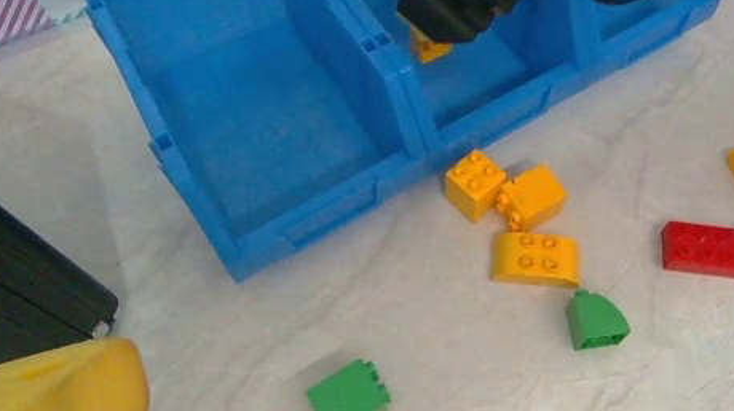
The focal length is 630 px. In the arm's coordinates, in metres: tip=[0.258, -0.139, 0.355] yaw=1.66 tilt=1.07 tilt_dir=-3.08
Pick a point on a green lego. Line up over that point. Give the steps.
Green lego: at (350, 399)
Spot straight below the gripper: below the image
Offset right in the image ≈ -0.051 m
Offset up in the image ≈ 0.064 m
Image right, in the arm's axes = (cos(yaw), sin(yaw)) = (cos(1.66), sin(1.66)) = (-0.089, 0.996)
Image up, in the arm's axes = (-sin(yaw), cos(yaw)) = (-0.996, -0.089)
Move = offset right × image right + offset up × image up = -0.051 × (-0.089, 0.996) + 0.064 × (-0.996, -0.089) = (-0.059, -0.056) m
Target = tip + move = (0.258, -0.139) + (-0.059, -0.056) = (0.199, -0.195) m
Distance to move = √((-0.059)² + (-0.056)²) = 0.081 m
Already lined up (within 0.02 m)? 0.081 ≥ 0.02, so no
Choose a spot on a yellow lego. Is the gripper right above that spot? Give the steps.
Yellow lego: at (527, 258)
Spot straight below the gripper: below the image
Offset right in the image ≈ 0.065 m
Offset up in the image ≈ 0.158 m
Image right, in the arm's axes = (cos(yaw), sin(yaw)) = (cos(1.66), sin(1.66)) = (-0.089, 0.996)
Image up, in the arm's axes = (-sin(yaw), cos(yaw)) = (-0.996, -0.089)
Move = offset right × image right + offset up × image up = 0.065 × (-0.089, 0.996) + 0.158 × (-0.996, -0.089) = (-0.163, 0.051) m
Target = tip + move = (0.258, -0.139) + (-0.163, 0.051) = (0.095, -0.088) m
Distance to move = √((-0.163)² + 0.051²) = 0.171 m
Lined up (within 0.02 m)? 0.171 ≥ 0.02, so no
